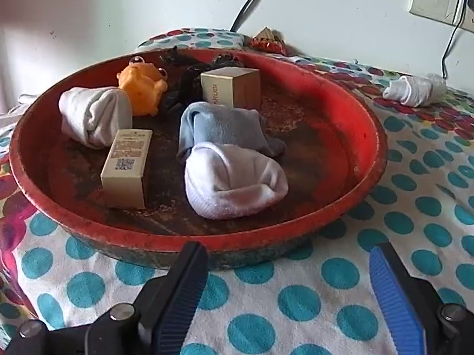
1. The beige box at (x=123, y=175) would linger in the frame longest under a pan in which direction, left or right?
left
2. If you covered the right half of this photo with your hand, would most of the beige box at (x=123, y=175) still be visible?
yes
3. Pulling the orange frog toy toward the side edge of the photo it's closest to: right or left?
left
